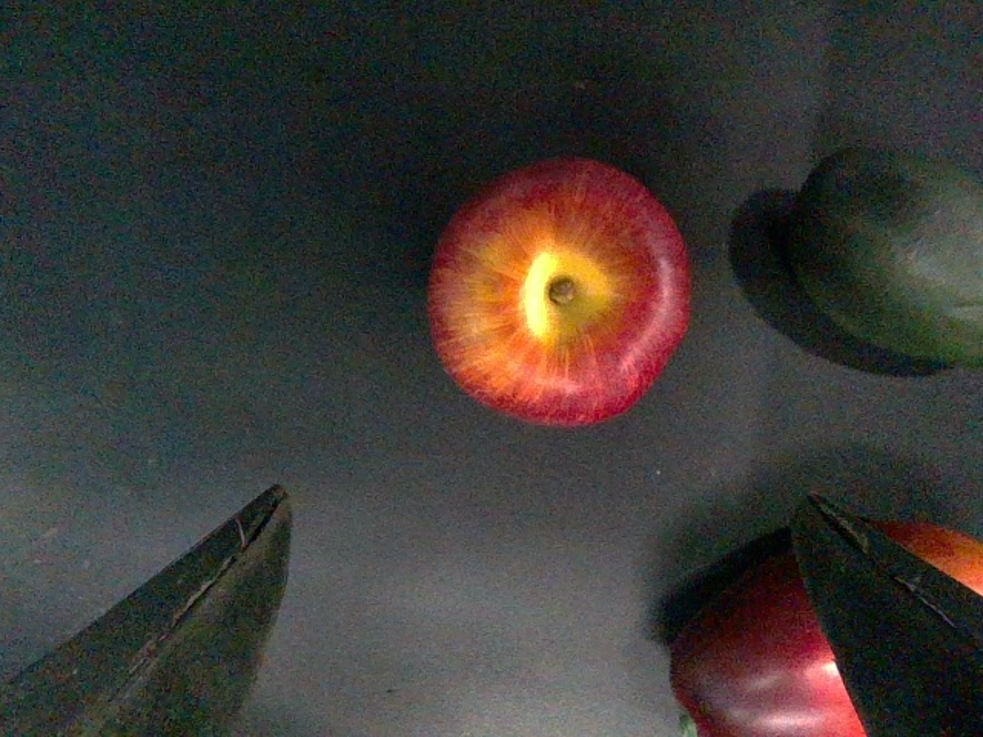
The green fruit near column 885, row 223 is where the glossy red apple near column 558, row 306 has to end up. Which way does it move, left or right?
Right
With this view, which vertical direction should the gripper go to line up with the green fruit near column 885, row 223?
Up
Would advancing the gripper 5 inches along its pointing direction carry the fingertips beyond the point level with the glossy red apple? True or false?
True
